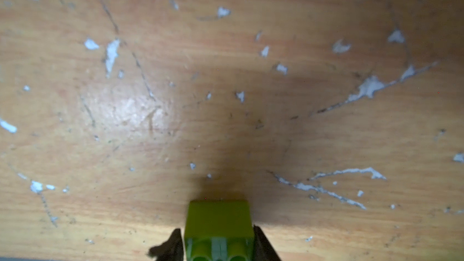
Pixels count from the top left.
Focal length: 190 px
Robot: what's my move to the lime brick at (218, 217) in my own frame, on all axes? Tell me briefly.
0.2 centimeters right, 1.3 centimeters up and 0.1 centimeters forward, gripper frame.
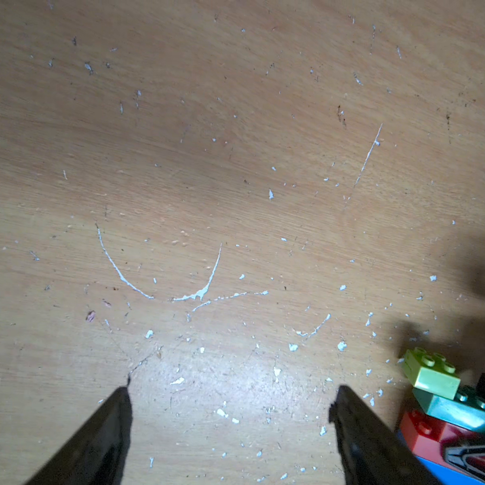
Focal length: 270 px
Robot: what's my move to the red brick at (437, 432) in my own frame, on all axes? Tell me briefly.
19.3 centimeters right, 16.7 centimeters down and 8.7 centimeters forward, gripper frame.
